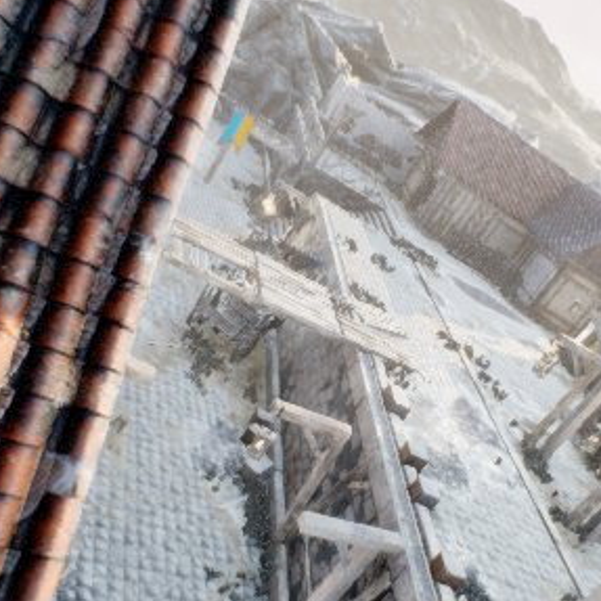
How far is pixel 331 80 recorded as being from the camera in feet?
137

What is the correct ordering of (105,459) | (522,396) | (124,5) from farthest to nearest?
(522,396) → (105,459) → (124,5)

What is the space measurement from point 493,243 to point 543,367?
62.1ft

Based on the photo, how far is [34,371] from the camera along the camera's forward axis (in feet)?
9.09

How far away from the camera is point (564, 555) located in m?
12.5

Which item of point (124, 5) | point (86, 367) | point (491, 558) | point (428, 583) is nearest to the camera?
point (86, 367)

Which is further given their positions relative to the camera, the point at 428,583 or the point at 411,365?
the point at 411,365

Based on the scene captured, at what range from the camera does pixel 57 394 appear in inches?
111

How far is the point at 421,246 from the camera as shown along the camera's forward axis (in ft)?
96.0

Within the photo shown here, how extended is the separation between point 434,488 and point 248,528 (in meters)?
4.18

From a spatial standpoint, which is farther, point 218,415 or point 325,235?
point 325,235

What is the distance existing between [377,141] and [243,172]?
754 centimetres

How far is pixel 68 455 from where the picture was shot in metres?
2.78

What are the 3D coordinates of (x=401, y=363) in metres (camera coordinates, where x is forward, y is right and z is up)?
(15.59, 2.43, -1.52)

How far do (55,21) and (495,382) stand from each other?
1762 cm

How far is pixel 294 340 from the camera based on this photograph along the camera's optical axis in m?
19.6

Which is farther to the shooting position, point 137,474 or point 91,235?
point 137,474

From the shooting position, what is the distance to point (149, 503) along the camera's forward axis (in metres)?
12.9

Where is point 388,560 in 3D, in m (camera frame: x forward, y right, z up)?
(10.22, 1.41, -4.10)

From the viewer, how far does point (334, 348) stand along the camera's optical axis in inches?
671

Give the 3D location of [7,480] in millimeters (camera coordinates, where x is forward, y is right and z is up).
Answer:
(2642, -1095, -693)

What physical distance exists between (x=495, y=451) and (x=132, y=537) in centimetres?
813

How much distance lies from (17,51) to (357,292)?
16297 millimetres
